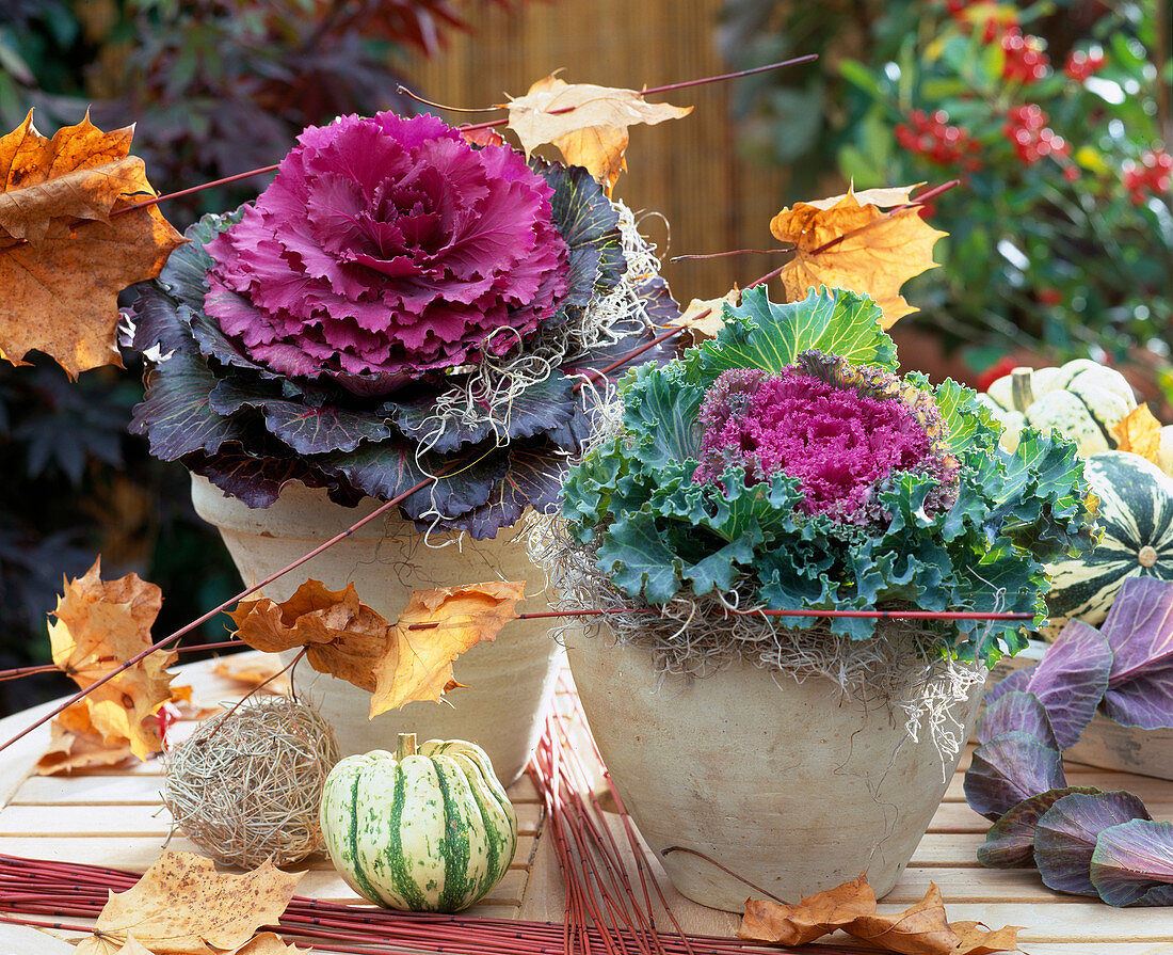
[request] Estimate the distance that separates the dried grass ball seen at x=253, y=781 and the terracotta plant pot seen at x=761, y=774. In centimetres, please. Round it.
[reply] Estimated: 26 centimetres.
[request] Test: the white and green gourd seen at x=420, y=825 width greater than 12 centimetres? Answer yes or no.
[reply] no
[request] For my lab report, what is the width of the dried grass ball seen at x=253, y=781, in centimetres? Round it.
[reply] Best guess: 9 centimetres.
[request] what's the real distance the ornamental cabbage seen at x=824, y=480 to the white and green gourd seen at x=420, y=825
In centimetres, please. Round it.
[reply] Roughly 25 centimetres in a straight line.
